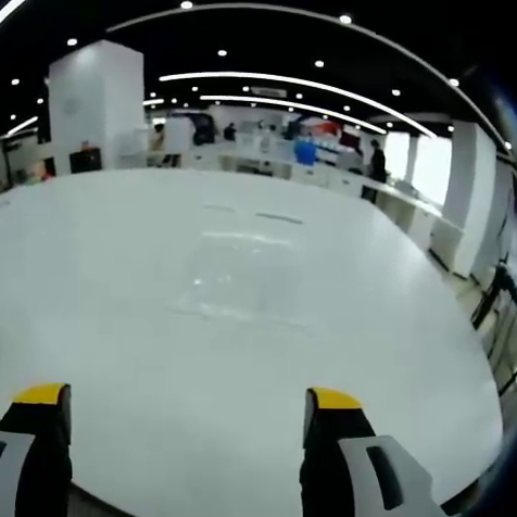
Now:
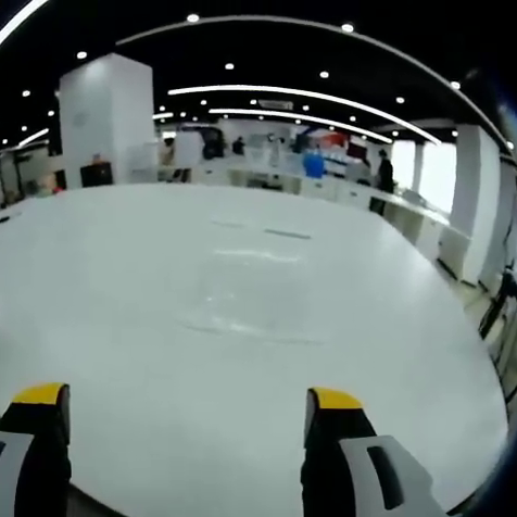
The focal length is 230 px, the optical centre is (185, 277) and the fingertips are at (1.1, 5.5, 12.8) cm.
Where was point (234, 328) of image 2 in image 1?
[225, 313]
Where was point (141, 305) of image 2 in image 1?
[131, 292]
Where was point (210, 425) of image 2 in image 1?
[204, 416]
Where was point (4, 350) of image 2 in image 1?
out of view
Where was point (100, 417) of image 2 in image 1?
[97, 412]
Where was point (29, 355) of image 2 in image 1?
[21, 350]
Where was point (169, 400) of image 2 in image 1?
[162, 390]
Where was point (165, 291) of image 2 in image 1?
[155, 277]
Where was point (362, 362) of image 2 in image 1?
[354, 351]
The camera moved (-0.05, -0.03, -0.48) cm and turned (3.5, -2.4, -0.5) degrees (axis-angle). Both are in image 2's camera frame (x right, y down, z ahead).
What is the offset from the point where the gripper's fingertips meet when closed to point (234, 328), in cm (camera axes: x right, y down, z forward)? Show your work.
Same point in image 1: (225, 313)
Lens distortion: small
Corrected for the turn = (225, 313) rotated by (-3.5, 2.4, 0.5) degrees = (235, 328)
Shift in x = 235 - 234 = 1 px, too small to triangulate
Estimated depth: about 26.1 cm
Right of the camera: about 5.7 cm
Down from the camera: about 6.0 cm
Offset = (right, down, depth) - fingertips = (5.7, 6.0, 26.1) - (1.1, 5.5, 12.8) = (4.6, 0.5, 13.3) cm
Between the fingers? no
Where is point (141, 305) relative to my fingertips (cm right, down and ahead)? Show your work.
Same point in image 1: (131, 292)
Lens distortion: small
Corrected for the turn = (131, 292) rotated by (-3.5, 2.4, 0.5) degrees = (141, 306)
Shift in y = 306 - 305 = 1 px, too small to triangulate
Estimated depth: about 30.2 cm
Right of the camera = (x - centre x) * depth / focal length = (141 - 185) * 30.2 / 230 = -5.8 cm
Down from the camera = (y - centre y) * depth / focal length = (305 - 277) * 30.2 / 230 = 3.7 cm
Offset = (right, down, depth) - fingertips = (-5.8, 3.7, 30.2) - (1.1, 5.5, 12.8) = (-6.9, -1.8, 17.4) cm
Between the fingers? no
